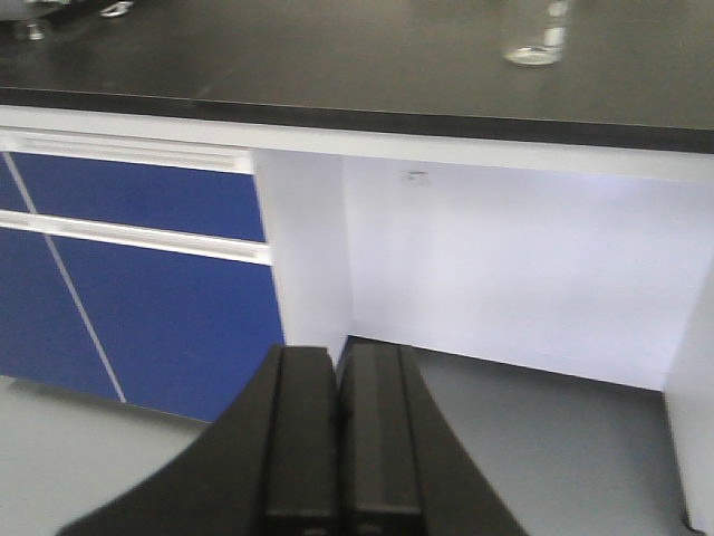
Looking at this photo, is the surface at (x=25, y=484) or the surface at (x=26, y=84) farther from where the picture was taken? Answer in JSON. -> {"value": "surface at (x=25, y=484)"}
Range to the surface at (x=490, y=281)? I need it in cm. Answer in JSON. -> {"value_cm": 109.9}
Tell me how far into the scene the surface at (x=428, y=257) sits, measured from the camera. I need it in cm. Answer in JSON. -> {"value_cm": 112.5}
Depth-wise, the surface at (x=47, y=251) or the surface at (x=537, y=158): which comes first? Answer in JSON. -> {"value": "surface at (x=537, y=158)"}
